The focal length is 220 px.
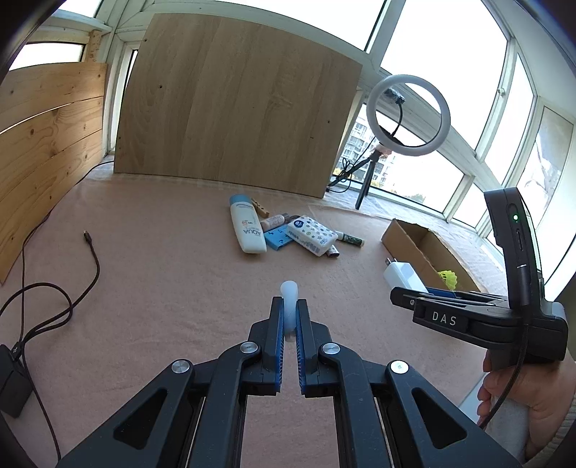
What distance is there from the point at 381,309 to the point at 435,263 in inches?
12.26

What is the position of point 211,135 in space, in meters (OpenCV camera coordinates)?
(-0.172, -0.243, 0.427)

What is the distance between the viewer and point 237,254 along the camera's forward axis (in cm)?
31.5

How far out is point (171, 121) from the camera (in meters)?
0.378

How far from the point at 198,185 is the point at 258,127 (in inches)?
7.39

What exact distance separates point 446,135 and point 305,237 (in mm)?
525

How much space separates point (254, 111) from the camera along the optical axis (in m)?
0.429

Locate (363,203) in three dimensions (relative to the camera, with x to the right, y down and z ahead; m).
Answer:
(0.247, -0.135, 0.693)

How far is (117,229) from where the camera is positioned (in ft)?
0.859

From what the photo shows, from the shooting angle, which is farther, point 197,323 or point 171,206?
point 171,206

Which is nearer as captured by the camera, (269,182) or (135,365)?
(135,365)

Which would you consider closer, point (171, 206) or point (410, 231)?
point (171, 206)

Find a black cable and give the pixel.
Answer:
(70, 309)

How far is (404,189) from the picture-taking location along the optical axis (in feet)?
2.948

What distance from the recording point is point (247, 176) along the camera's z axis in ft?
1.655

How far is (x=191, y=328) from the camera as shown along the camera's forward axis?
20.3cm

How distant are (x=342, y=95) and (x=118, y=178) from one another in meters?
0.576

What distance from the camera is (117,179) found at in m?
0.364
